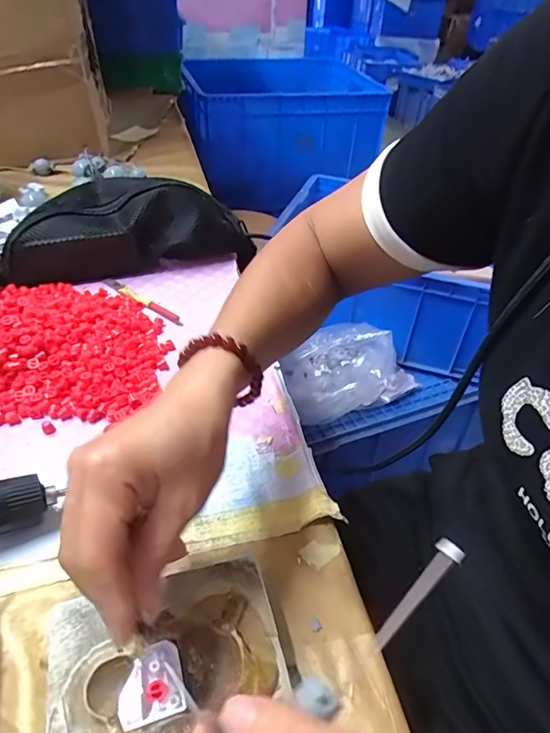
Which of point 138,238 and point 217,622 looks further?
point 138,238

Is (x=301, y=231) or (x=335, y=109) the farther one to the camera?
(x=335, y=109)

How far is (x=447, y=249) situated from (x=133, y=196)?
0.385 metres

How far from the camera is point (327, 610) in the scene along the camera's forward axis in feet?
0.946

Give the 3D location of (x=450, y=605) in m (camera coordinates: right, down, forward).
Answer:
(0.127, 0.172, 0.343)

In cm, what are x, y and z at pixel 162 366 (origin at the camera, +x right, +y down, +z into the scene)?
(-10.4, 0.0, 43.6)

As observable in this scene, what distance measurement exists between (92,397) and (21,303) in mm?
147

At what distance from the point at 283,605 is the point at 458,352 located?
0.819 m

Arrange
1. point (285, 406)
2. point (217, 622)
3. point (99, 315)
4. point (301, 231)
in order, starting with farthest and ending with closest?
point (99, 315), point (285, 406), point (301, 231), point (217, 622)

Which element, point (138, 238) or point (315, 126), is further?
point (315, 126)

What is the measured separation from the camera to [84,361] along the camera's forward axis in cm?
41.6

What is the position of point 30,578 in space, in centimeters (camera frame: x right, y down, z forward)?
(-15.2, 13.2, 29.6)

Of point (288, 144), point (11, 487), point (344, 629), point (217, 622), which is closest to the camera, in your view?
point (217, 622)

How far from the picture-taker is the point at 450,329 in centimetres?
101.3

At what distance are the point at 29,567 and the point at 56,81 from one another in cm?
77.4

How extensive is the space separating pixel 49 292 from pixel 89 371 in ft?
0.534

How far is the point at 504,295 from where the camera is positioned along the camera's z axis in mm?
240

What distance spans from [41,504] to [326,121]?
61.51 inches

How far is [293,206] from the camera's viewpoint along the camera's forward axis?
1112 millimetres

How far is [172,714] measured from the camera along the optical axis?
8.77 inches

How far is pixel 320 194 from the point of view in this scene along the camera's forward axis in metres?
1.282

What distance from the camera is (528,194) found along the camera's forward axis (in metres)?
0.215

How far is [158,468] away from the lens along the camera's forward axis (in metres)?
0.208
